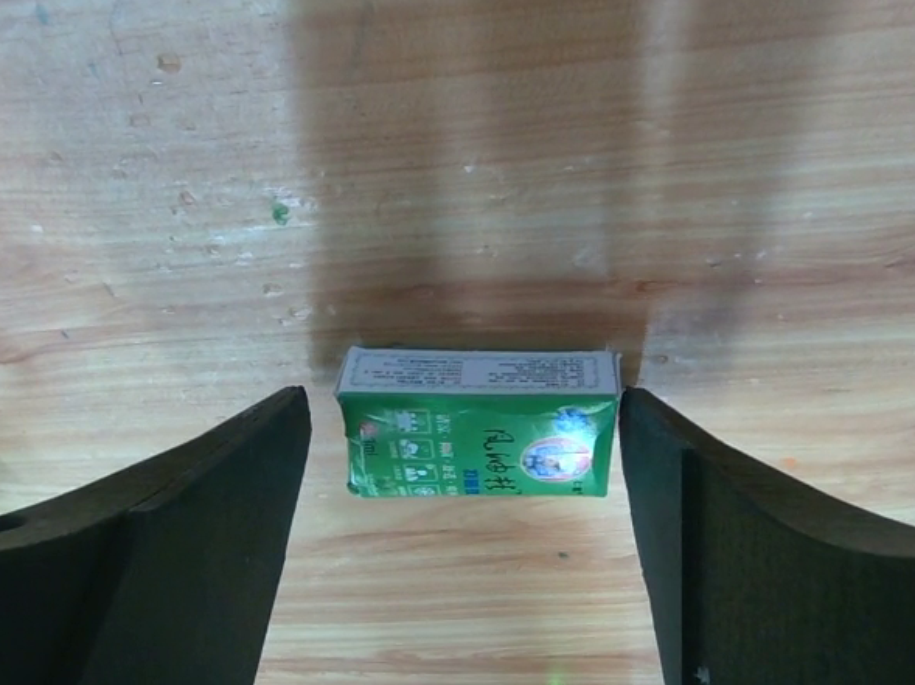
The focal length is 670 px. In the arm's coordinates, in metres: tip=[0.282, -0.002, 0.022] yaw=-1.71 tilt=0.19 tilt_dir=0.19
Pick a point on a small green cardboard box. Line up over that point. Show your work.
Small green cardboard box: at (469, 421)
Spot straight below the gripper: (463, 400)
Error right in the image ≈ 0.002 m
Error up in the image ≈ 0.008 m, ignoring height (the point only appears below the landing spot because of the viewpoint)
Image right, in the arm's axes = (cos(yaw), sin(yaw)) = (cos(-1.71), sin(-1.71)) = (-0.139, -0.990)
Image up, in the arm's axes = (-sin(yaw), cos(yaw)) = (0.990, -0.139)
Move = error right × image right + error up × image up = 0.002 × (-0.139, -0.990) + 0.008 × (0.990, -0.139) = (0.008, -0.003) m
New position = tip + move = (0.282, -0.002) + (0.008, -0.003) = (0.290, -0.005) m
Distance to move = √(0.008² + (-0.003)²) = 0.009 m
Lined up already (within 0.02 m)? 0.009 < 0.02, so yes
